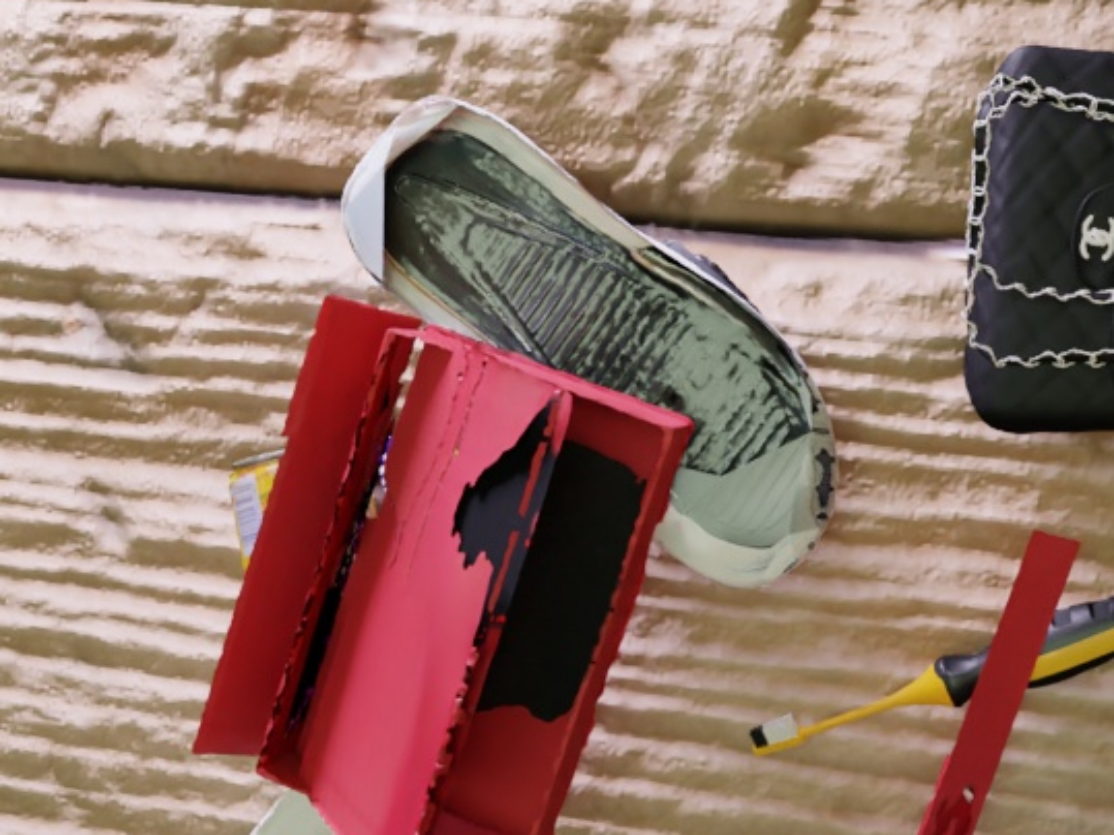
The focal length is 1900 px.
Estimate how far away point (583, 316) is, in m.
0.816
